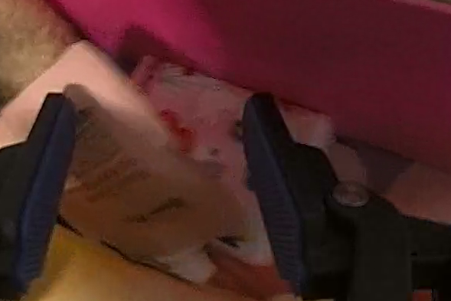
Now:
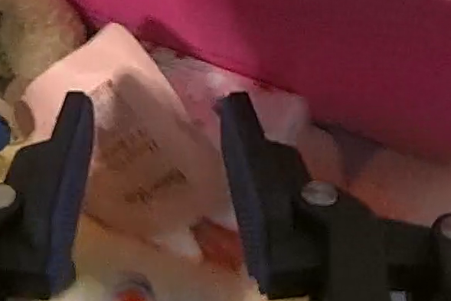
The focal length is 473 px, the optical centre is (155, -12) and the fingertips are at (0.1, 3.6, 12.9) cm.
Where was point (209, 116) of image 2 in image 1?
[223, 140]
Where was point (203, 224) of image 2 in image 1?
[212, 245]
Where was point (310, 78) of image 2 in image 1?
[334, 97]
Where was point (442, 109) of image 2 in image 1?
out of view
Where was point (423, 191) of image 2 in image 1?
out of view
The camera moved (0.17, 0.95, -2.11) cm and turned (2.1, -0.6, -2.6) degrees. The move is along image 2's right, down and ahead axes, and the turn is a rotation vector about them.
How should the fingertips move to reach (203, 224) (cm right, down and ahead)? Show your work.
In image 1: (212, 245)
Lens distortion: too large to triangulate
Estimated depth ≈ 15.0 cm
Right of the camera ≈ 1.7 cm
Down from the camera ≈ 8.3 cm
From the fingertips = (right, down, depth) − fingertips = (1.7, 8.3, 15.0) − (0.1, 3.6, 12.9) = (1.6, 4.7, 2.1) cm
Between the fingers? no
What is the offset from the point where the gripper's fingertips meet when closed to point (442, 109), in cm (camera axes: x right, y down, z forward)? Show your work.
In image 1: out of view, so can't triangulate
Estimated depth ≈ 11.6 cm
Right of the camera ≈ 8.4 cm
Down from the camera ≈ 3.5 cm
From the fingertips = (right, down, depth) − fingertips = (8.4, 3.5, 11.6) − (0.1, 3.6, 12.9) = (8.3, -0.1, -1.3) cm
Between the fingers? no
